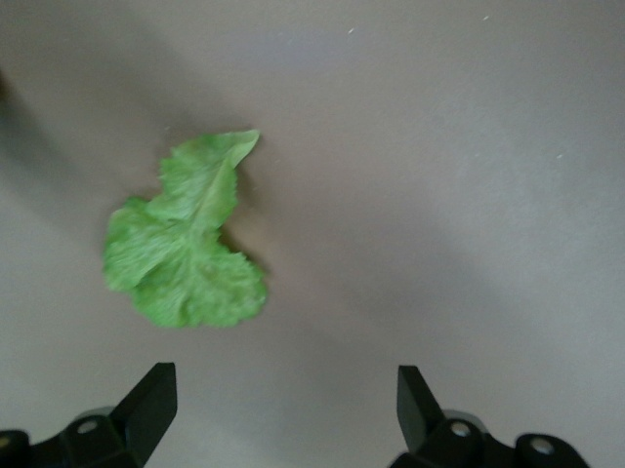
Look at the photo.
### In this image, is the spot at pixel (97, 361) over 5 in away from the camera? Answer in JSON.
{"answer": true}

### Is it the spot at pixel (536, 50) or the spot at pixel (576, 205) that's closer to the camera? Answer in JSON.
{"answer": "spot at pixel (536, 50)"}

### hey which is further back, the spot at pixel (328, 320) or the spot at pixel (400, 180)
Answer in JSON.
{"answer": "spot at pixel (328, 320)"}

